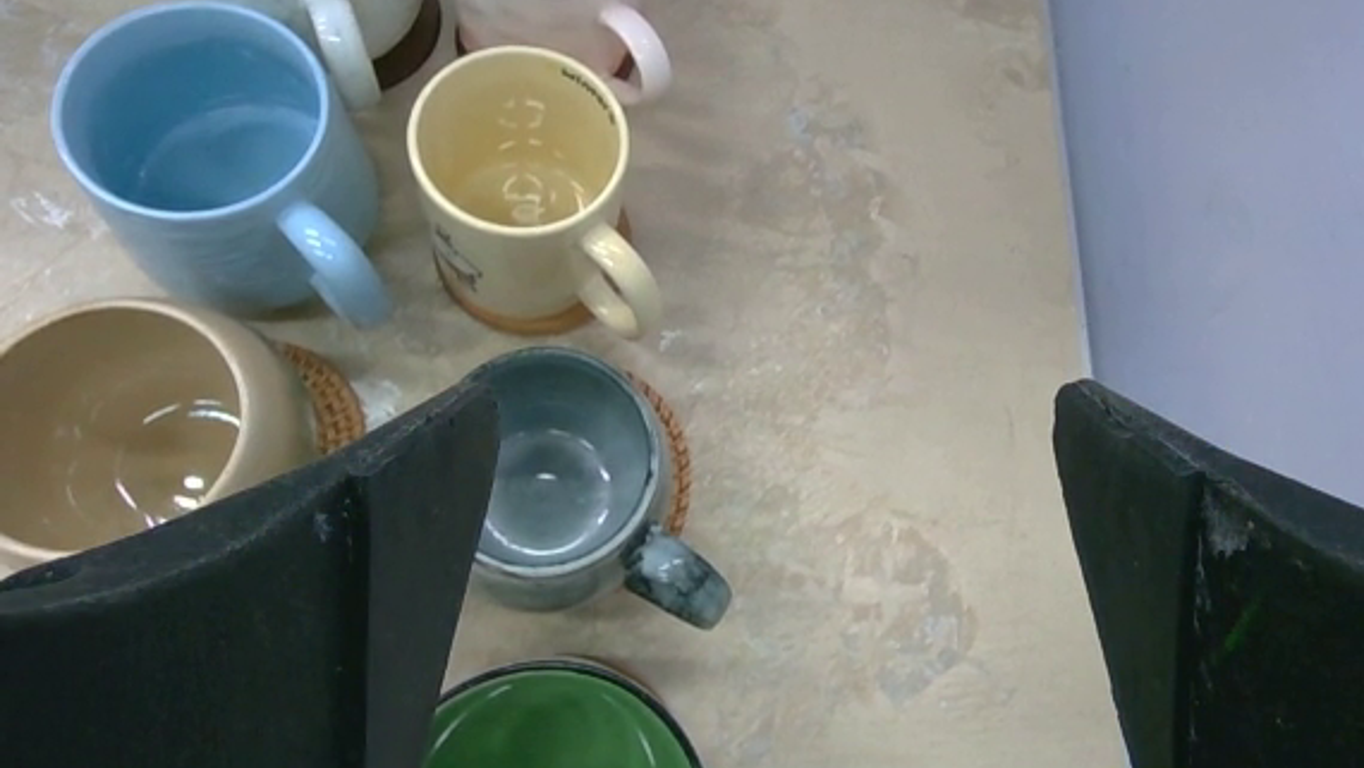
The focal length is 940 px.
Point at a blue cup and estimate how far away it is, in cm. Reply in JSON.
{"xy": [204, 132], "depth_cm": 40.9}
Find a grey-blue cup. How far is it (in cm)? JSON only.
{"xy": [582, 477], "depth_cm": 39.8}
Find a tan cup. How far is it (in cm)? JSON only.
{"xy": [518, 130], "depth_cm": 40.8}
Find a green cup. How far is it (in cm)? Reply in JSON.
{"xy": [561, 764], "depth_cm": 27.9}
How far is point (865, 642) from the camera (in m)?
0.416
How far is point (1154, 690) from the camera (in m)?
0.110
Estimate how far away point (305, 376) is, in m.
0.395
